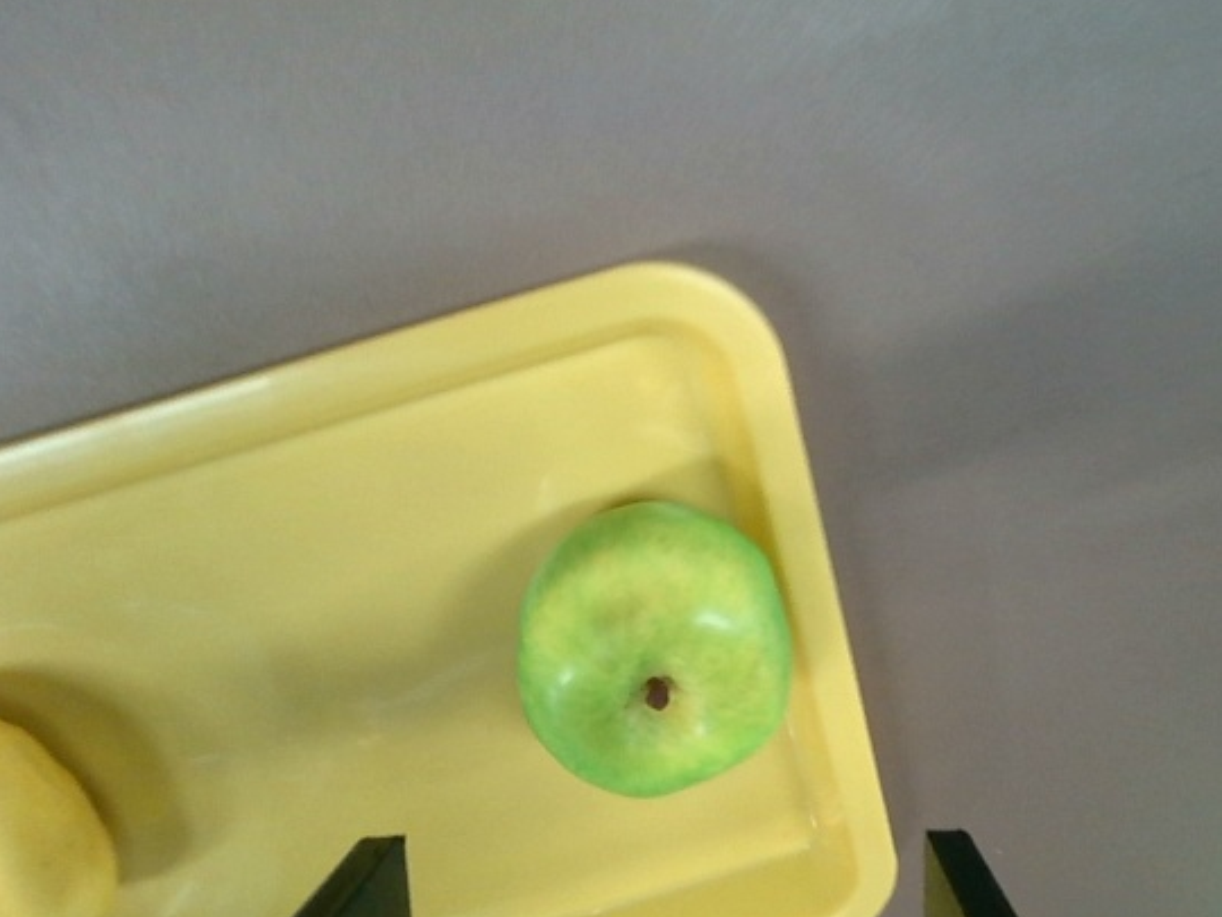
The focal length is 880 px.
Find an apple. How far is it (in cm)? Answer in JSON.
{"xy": [655, 648], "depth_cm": 22.5}
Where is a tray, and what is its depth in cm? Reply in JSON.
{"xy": [336, 503], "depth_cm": 26.4}
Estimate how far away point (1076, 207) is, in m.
0.259
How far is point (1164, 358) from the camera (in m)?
0.283
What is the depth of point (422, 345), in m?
0.226
